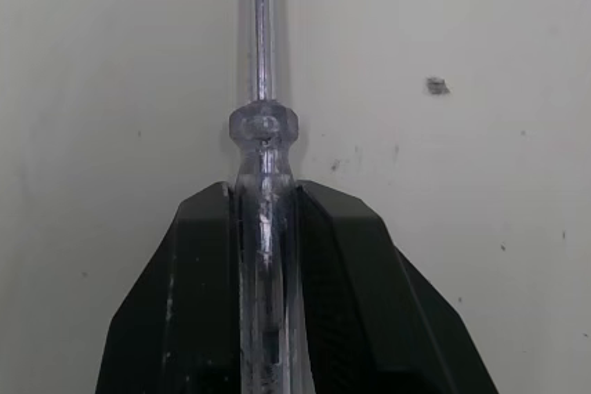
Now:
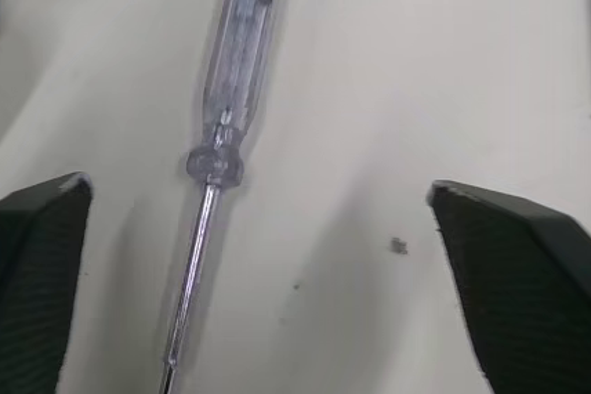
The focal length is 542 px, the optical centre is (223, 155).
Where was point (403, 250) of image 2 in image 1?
[444, 89]
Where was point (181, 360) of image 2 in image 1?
hidden
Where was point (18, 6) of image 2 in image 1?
out of view
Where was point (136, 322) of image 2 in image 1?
hidden
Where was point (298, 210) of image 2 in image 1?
[311, 83]
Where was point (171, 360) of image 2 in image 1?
hidden
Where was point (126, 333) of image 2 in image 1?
hidden
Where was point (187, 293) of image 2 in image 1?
hidden
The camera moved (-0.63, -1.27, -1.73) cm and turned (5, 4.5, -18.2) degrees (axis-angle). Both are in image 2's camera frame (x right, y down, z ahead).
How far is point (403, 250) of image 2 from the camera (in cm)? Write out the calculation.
Match in image 1: (444, 89)
Lens distortion: small
Without the rotation = (444, 89) rotated by (-5, -4.5, 18.2) degrees = (398, 200)
Parallax in y = 200 - 250 = -50 px
Pixels from centre = 200 - 155 = 45 px
Depth = (focal length * move down - pixels from centre * move ahead) / parallax = (542 * (-1.27) - 45 * (-1.73)) / (-50) = (-688.34 - (-77.85)) / (-50) = -610.49 / (-50) = 12.2 cm
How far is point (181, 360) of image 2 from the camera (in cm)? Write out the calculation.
Match in image 1: hidden, so can't triangulate
Depth: about 11.4 cm
